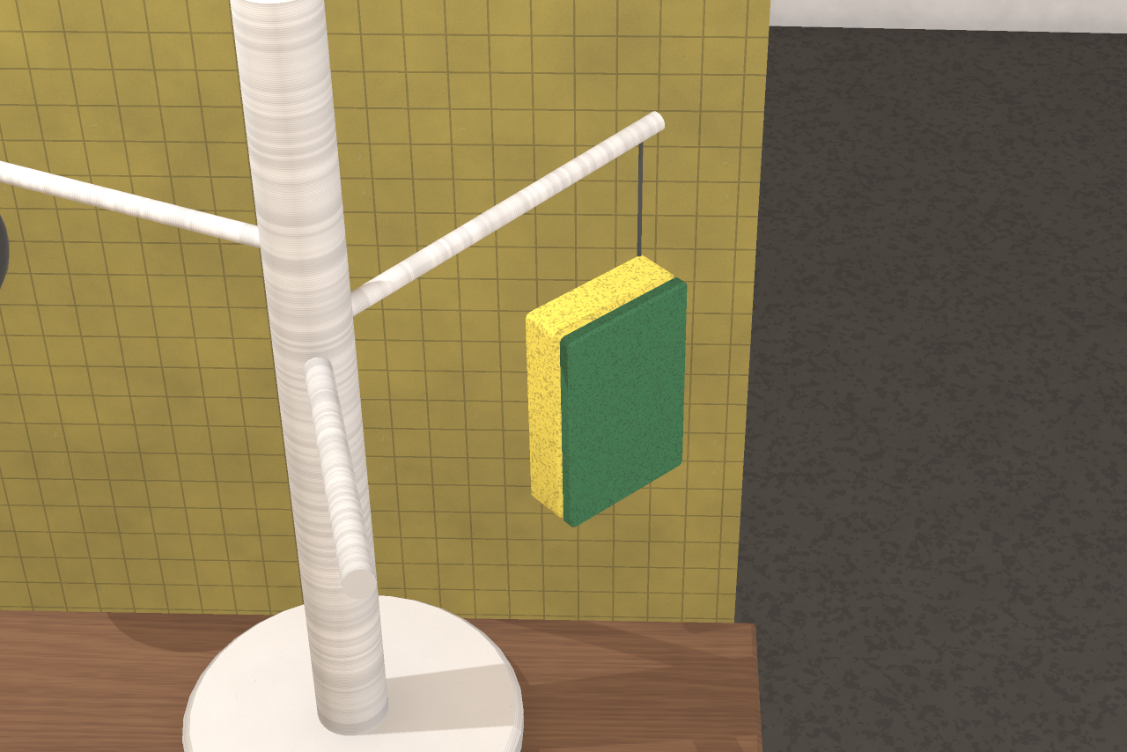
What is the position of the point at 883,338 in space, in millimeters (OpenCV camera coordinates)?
(366, -43, 2351)

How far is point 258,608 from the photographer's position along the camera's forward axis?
3.894ft

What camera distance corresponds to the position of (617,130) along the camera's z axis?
980 millimetres

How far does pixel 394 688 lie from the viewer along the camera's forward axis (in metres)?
0.776

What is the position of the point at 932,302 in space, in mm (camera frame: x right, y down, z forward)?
(432, -86, 2404)

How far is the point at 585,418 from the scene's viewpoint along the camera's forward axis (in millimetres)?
740

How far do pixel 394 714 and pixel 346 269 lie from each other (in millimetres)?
203

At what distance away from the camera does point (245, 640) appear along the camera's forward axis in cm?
79.6

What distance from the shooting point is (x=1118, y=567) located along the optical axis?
6.731ft

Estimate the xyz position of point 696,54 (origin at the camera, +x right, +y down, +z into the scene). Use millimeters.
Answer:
(61, -149, 953)

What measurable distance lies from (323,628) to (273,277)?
15.0 cm

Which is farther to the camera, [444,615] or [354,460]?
[444,615]

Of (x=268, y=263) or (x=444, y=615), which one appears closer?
(x=268, y=263)

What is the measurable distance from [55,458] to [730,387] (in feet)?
1.209

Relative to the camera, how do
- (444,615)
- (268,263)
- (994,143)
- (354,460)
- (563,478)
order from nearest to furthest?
1. (268,263)
2. (354,460)
3. (563,478)
4. (444,615)
5. (994,143)

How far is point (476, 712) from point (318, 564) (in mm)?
100

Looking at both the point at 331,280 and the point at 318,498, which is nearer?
the point at 331,280

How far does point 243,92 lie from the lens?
0.597m

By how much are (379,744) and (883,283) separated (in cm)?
175.7

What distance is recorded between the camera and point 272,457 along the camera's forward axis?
1.115 meters

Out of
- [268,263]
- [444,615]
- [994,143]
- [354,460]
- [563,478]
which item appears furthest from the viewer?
[994,143]

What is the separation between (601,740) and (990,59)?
7.313 feet

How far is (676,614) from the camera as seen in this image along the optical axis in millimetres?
1178
